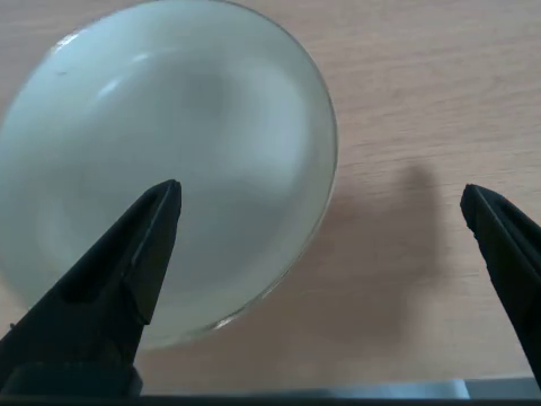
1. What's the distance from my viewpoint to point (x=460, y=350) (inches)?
5.4 inches
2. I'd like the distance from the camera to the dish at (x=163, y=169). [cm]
18.5 centimeters
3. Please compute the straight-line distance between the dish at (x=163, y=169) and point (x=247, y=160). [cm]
4.1 centimeters
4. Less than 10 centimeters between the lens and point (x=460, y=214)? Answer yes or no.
no
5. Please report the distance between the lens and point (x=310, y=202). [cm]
16.5 centimeters
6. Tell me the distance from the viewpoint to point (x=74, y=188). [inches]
7.4 inches
